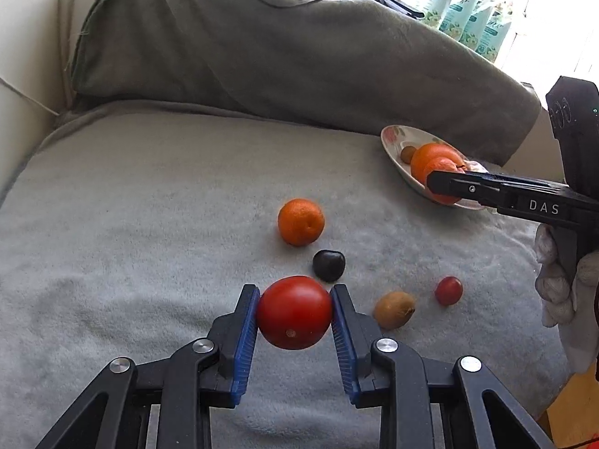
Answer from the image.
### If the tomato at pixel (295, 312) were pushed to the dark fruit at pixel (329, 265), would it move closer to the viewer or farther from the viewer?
farther

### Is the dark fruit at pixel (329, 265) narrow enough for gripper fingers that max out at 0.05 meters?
Yes

